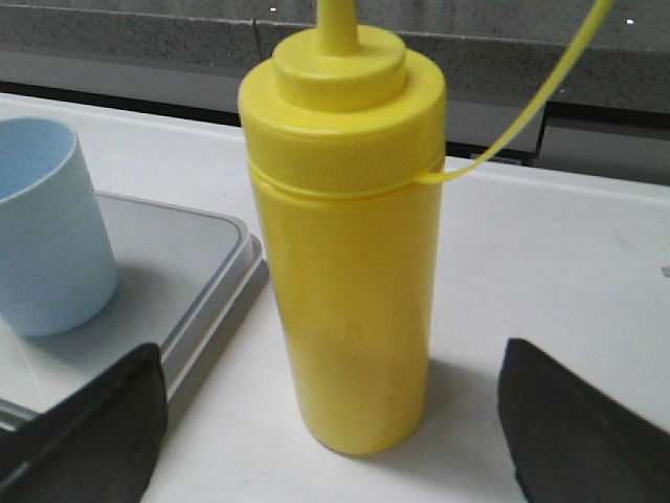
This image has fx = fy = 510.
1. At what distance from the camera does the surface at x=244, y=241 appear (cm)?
The surface at x=244, y=241 sits about 29.7 centimetres away.
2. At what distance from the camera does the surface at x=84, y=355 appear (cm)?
The surface at x=84, y=355 sits about 24.8 centimetres away.
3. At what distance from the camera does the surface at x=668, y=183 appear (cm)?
The surface at x=668, y=183 sits about 37.7 centimetres away.
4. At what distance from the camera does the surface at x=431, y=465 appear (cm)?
The surface at x=431, y=465 sits about 22.8 centimetres away.
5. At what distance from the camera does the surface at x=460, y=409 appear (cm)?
The surface at x=460, y=409 sits about 24.9 centimetres away.
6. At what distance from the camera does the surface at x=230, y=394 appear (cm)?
The surface at x=230, y=394 sits about 26.3 centimetres away.
